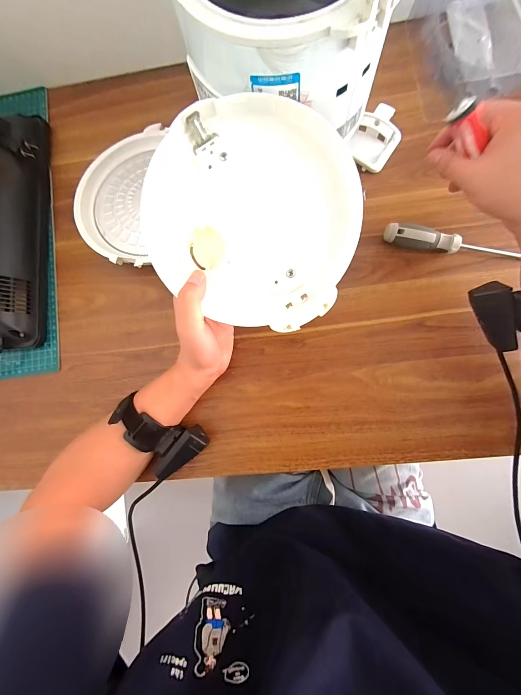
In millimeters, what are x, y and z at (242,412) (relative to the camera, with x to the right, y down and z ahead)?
(-23, 83, 365)

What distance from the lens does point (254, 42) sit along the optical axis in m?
0.23

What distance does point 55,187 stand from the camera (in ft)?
1.42

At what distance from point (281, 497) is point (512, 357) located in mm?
362

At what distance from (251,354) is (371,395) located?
15.9 cm

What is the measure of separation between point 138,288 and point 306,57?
0.31m

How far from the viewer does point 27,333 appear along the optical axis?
1.280 ft

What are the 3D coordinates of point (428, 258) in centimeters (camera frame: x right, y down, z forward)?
(21.5, -11.4, 36.3)

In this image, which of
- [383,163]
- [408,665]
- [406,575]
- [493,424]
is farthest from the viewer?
[383,163]

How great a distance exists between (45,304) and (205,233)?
0.28 meters

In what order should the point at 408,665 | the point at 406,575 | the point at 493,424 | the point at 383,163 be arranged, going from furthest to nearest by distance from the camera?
the point at 383,163, the point at 493,424, the point at 406,575, the point at 408,665

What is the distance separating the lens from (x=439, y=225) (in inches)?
14.73

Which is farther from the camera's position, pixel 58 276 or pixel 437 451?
pixel 58 276

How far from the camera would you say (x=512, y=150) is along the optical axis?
0.802ft

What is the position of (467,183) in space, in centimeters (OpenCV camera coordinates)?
(20.1, -15.9, 27.6)

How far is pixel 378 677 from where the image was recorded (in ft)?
0.55

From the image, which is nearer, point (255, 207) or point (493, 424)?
point (255, 207)

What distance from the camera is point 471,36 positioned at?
1.229ft

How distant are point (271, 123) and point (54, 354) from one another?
396 mm

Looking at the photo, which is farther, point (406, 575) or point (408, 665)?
point (406, 575)

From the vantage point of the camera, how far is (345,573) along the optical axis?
0.828ft

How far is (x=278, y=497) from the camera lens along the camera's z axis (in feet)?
1.46

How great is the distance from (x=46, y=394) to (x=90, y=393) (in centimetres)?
6.8
